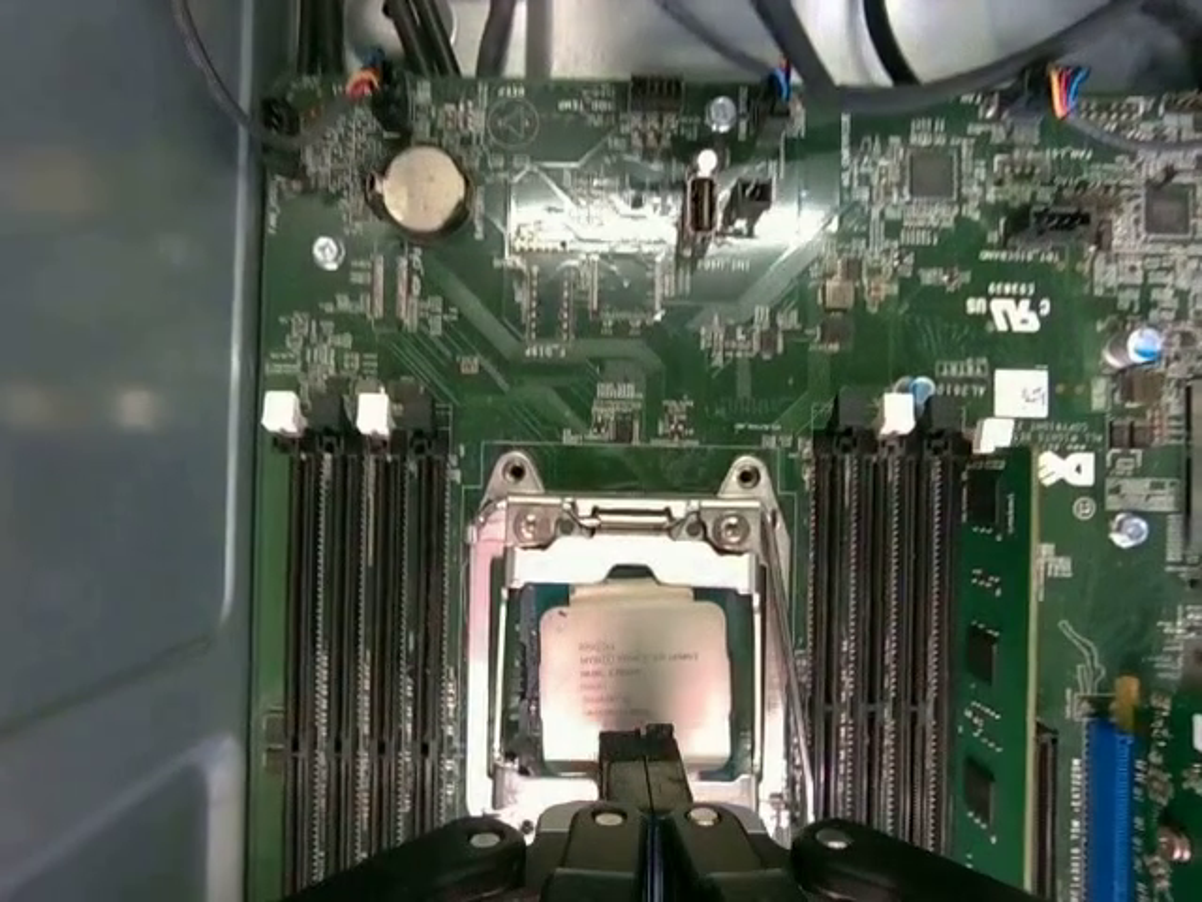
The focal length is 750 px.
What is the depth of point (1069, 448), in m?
0.179
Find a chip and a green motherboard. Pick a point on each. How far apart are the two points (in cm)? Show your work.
Chip: pixel (932, 168), depth ≈ 18.1 cm
Green motherboard: pixel (898, 337), depth ≈ 18.0 cm
Difference across the image ≈ 4.3 cm
Depth difference = 18.1 - 18.0 = 0.1 cm
Total distance = sqrt(difference across the image^2 + depth difference^2) = sqrt(4.3^2 + 0.1^2) = 4.3 cm
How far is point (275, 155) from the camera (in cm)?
17.2
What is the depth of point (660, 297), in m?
0.180
